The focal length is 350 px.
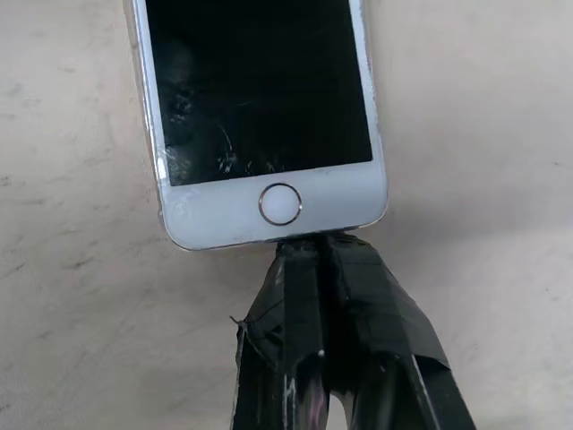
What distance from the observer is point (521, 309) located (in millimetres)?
117

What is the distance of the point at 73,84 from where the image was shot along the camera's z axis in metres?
0.091

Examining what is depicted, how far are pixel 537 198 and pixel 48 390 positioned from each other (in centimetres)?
15.9

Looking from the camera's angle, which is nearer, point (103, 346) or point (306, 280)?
point (306, 280)

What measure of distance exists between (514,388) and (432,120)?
0.094m

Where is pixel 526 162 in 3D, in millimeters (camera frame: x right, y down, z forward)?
(80, -17, 114)

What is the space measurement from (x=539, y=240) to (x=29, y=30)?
163mm

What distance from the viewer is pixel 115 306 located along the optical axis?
0.315 ft

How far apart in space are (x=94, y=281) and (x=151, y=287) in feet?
0.050

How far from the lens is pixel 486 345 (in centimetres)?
11.6

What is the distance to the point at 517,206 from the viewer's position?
0.375 feet

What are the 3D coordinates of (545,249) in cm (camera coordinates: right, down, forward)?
(8.8, 1.2, 11.7)

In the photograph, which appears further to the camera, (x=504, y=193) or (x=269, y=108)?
(x=504, y=193)

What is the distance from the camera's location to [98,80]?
0.299ft

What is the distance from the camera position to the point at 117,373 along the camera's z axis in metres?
0.096

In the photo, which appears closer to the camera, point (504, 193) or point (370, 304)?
point (370, 304)

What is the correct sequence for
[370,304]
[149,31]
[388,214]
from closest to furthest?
[370,304] → [149,31] → [388,214]

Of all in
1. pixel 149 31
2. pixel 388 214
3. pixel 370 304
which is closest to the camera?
pixel 370 304

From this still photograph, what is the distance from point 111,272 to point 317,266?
57mm

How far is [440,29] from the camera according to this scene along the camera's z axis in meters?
0.107

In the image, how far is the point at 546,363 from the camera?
0.119 m

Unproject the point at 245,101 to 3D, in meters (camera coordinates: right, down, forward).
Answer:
(-0.009, -0.028, 0.087)

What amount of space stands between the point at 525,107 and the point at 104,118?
12.8 centimetres
